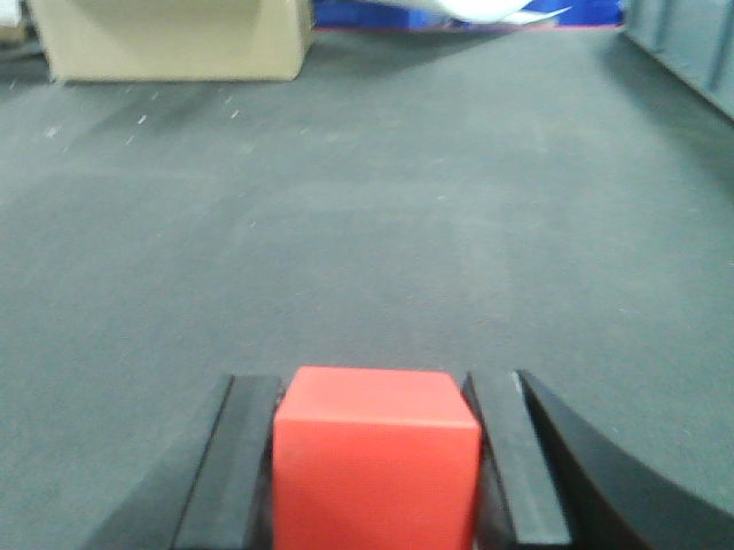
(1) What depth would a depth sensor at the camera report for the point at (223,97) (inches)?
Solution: The camera is 38.2 inches from the point at (223,97).
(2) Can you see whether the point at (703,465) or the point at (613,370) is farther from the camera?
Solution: The point at (613,370) is further away.
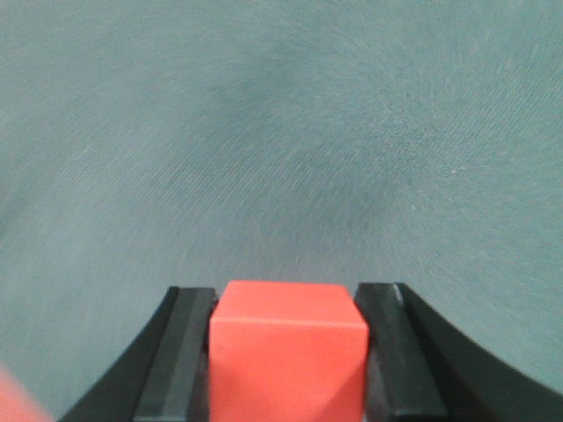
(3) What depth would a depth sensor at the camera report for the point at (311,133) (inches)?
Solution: The camera is 10.9 inches from the point at (311,133).
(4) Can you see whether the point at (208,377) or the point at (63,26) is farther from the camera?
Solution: The point at (63,26) is further away.
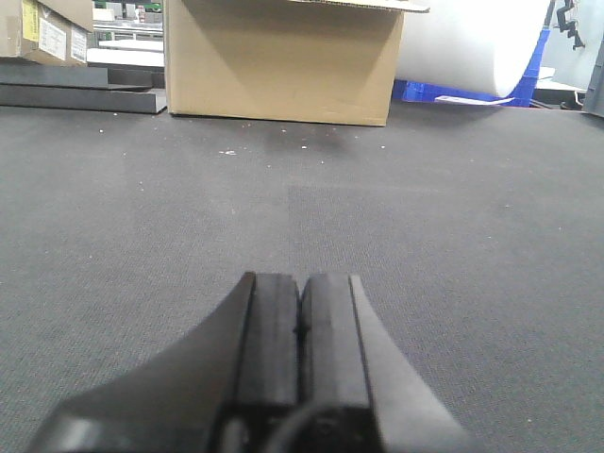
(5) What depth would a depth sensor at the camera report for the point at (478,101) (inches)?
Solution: The camera is 56.6 inches from the point at (478,101).
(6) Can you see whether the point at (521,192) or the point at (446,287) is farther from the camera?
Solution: The point at (521,192) is further away.
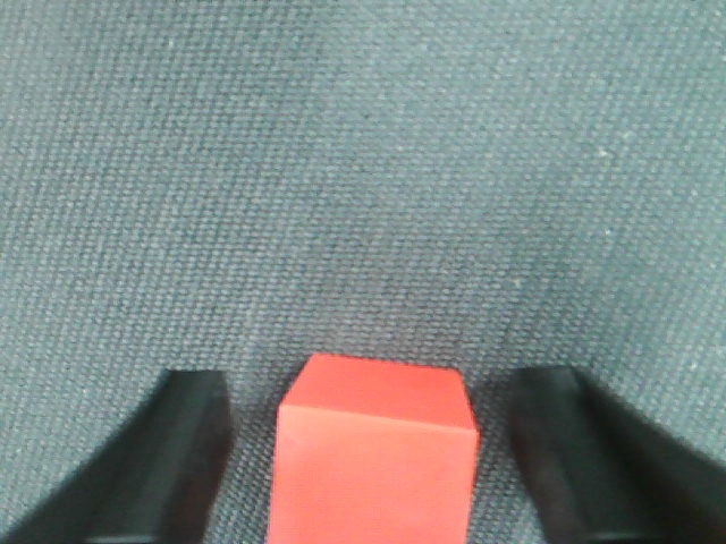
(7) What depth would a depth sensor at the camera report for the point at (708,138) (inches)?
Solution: The camera is 4.4 inches from the point at (708,138).
